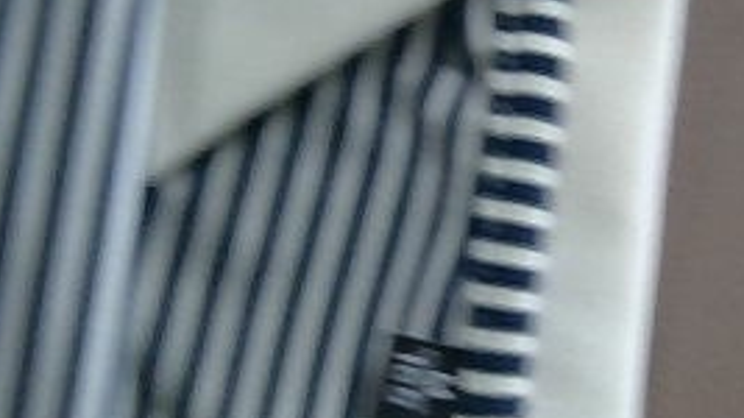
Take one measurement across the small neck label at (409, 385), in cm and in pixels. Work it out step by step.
Real size ≈ 1.1 cm
Endpoints: (383, 380), (454, 395)
Size in pixels = √((454 - 383)² + (395 - 380)²) = 73 px
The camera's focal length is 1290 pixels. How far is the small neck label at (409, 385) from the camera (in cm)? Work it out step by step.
Distance = focal length · real size / size in pixels = 1290 · 1.1 / 73 = 19.4 cm
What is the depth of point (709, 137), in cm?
21.5
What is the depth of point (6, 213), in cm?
17.8
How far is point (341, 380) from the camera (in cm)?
19.4
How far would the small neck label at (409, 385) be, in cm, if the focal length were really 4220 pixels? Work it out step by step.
Distance = focal length · real size / size in pixels = 4220 · 1.1 / 73 = 63.6 cm
